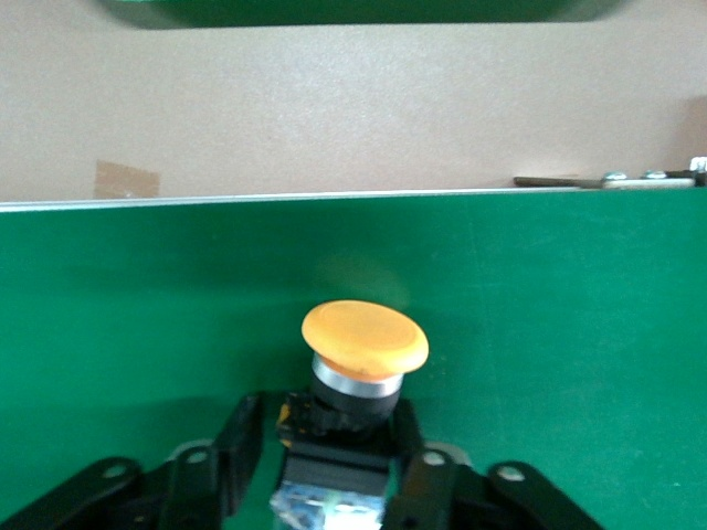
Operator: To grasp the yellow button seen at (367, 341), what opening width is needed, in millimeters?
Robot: ~36 mm.
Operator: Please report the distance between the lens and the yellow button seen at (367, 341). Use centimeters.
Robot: ~12.4 cm.
